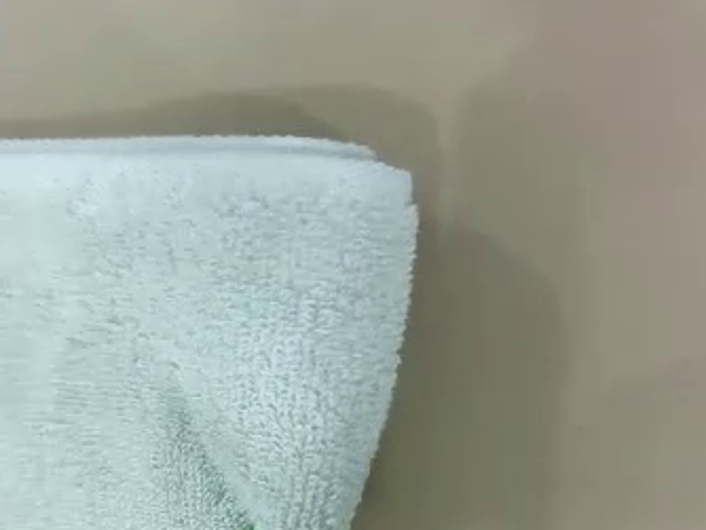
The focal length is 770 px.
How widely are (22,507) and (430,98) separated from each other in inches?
5.01

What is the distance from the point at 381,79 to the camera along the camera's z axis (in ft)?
0.551

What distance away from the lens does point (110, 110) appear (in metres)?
0.175

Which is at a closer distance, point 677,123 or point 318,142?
point 318,142

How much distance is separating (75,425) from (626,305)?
0.399 ft

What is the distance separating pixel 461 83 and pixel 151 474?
0.106 m

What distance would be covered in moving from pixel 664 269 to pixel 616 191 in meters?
0.020

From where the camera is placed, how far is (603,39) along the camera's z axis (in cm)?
16.2

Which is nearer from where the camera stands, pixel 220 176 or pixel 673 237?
pixel 220 176

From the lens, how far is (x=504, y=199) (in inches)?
6.54

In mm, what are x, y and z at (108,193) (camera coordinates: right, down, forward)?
(-47, -15, 144)

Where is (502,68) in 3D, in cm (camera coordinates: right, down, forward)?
(3.3, -4.4, 16.5)

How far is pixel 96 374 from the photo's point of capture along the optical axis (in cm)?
14.6

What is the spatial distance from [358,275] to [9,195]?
7.4 cm

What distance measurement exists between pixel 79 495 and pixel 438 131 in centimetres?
11.0

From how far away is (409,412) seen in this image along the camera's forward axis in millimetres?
170

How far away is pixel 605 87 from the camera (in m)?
0.163

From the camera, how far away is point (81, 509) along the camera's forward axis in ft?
0.487

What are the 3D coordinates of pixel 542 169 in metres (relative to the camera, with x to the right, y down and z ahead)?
(0.042, -0.021, 0.165)

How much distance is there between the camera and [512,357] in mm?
167

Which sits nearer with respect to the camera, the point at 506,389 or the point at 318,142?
the point at 318,142
